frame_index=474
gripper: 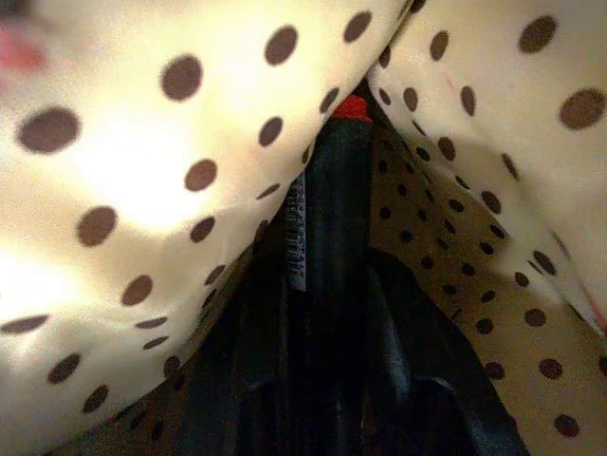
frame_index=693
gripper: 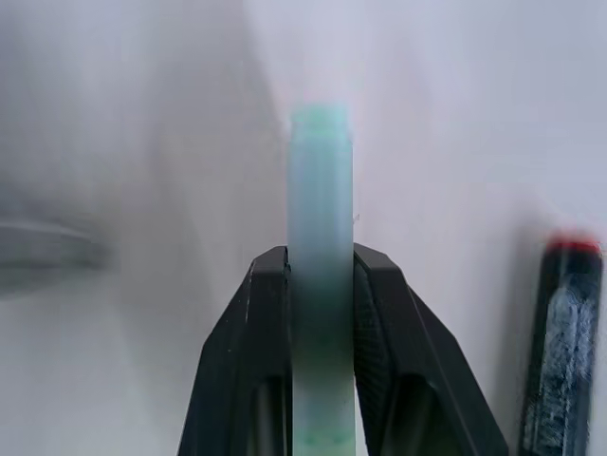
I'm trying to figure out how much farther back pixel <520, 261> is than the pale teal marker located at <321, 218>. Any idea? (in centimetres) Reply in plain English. Looks like 5.8 cm.
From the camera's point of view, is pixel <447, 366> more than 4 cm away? yes
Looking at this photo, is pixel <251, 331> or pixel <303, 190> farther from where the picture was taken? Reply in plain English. Pixel <303, 190>, I'd say.
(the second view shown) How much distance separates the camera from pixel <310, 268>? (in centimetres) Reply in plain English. Maybe 8.0 cm.
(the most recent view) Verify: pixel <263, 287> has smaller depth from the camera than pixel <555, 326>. yes
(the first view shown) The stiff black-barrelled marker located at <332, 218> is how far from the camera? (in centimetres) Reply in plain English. It's about 8.0 cm away.
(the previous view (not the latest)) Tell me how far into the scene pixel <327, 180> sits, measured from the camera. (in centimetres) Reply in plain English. Around 7.8 cm.
